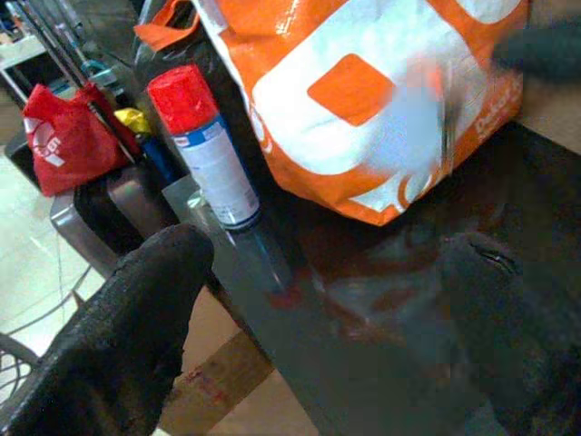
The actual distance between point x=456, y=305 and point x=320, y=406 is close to 10 in.
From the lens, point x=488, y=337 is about 3 in away.
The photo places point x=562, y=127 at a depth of 16 in.
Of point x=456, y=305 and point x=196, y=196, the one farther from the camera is point x=196, y=196.
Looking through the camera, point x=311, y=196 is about 16 in away.
